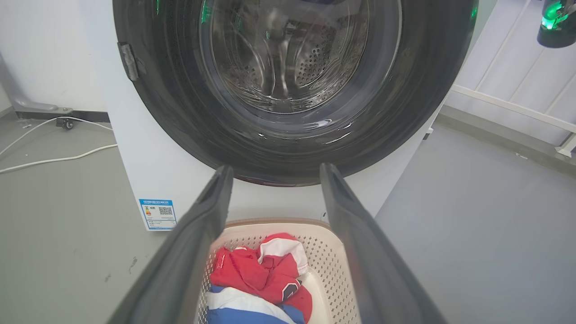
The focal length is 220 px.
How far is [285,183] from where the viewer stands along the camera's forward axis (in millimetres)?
441

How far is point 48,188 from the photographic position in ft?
2.09

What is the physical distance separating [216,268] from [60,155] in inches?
30.77

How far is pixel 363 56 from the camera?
0.39 metres

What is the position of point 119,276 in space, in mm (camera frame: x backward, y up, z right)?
(-475, -273, -372)

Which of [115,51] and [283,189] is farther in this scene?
[283,189]

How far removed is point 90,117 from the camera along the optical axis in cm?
94.1

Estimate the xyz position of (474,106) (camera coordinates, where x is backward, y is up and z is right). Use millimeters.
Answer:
(-1552, 348, 1368)

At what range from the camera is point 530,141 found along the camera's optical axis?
4.414ft

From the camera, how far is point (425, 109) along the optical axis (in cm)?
37.3

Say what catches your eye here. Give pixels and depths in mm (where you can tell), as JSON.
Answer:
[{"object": "round door", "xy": [288, 89]}, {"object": "white panelled wall", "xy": [517, 81], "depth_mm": 1334}]

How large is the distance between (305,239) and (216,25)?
1.505 ft

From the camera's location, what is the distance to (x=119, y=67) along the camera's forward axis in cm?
31.3

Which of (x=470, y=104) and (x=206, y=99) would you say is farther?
(x=470, y=104)

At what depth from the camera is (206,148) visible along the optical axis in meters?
0.38

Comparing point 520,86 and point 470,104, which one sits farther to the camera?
point 470,104

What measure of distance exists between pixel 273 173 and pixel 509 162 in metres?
1.46

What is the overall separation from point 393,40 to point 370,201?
1.288ft
